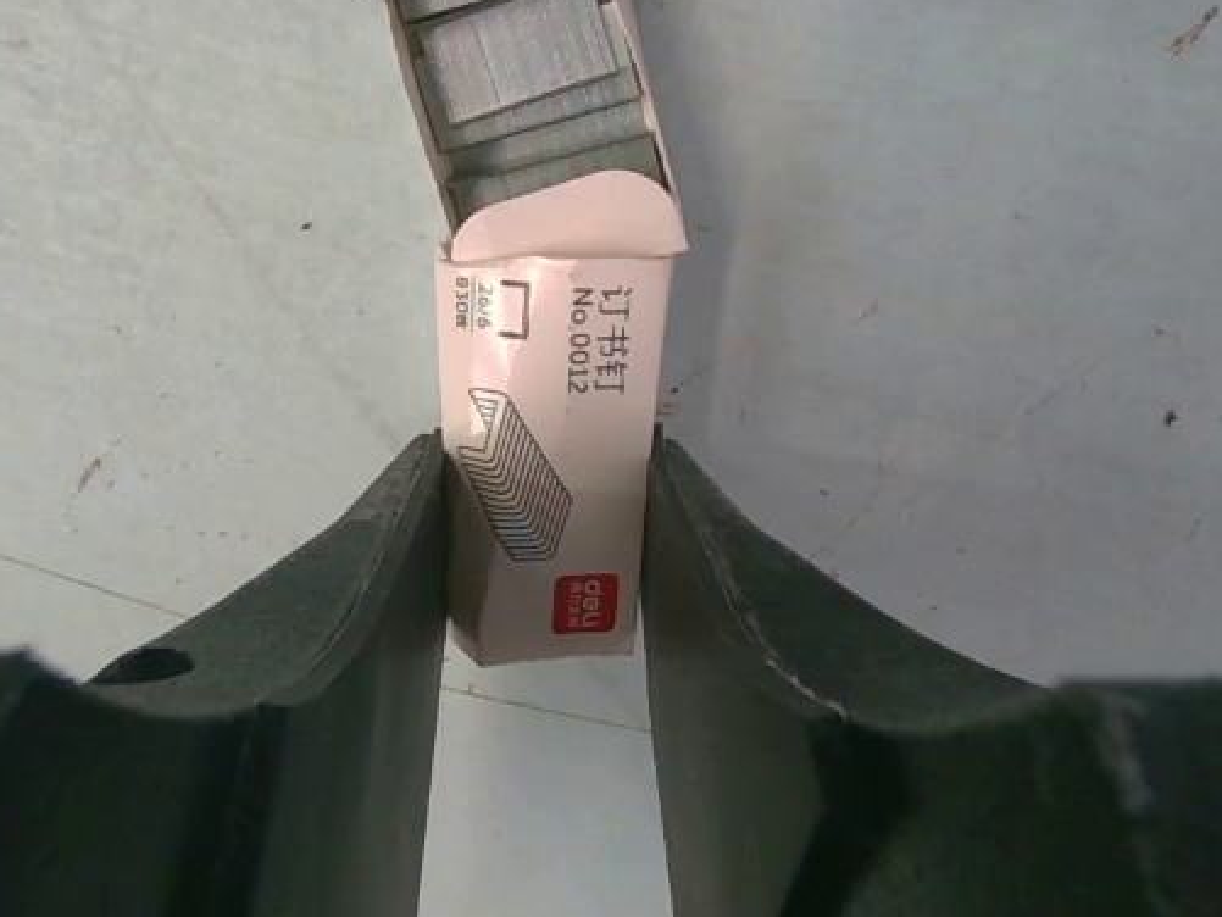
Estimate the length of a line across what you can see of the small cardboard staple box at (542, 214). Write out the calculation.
Real size: about 2.6 cm
Endpoints: (453, 226), (674, 198)
Apparent size = sqrt((674 - 453)^2 + (226 - 198)^2) = 223 px
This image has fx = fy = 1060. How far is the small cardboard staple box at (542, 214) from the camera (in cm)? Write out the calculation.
Depth = focal length * real size / apparent size = 1060 * 2.6 / 223 = 12.4 cm
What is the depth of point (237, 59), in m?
0.139
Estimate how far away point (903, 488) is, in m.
0.154
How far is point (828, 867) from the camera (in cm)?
5.6
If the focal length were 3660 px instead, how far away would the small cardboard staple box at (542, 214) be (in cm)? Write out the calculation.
Depth = focal length * real size / apparent size = 3660 * 2.6 / 223 = 42.7 cm
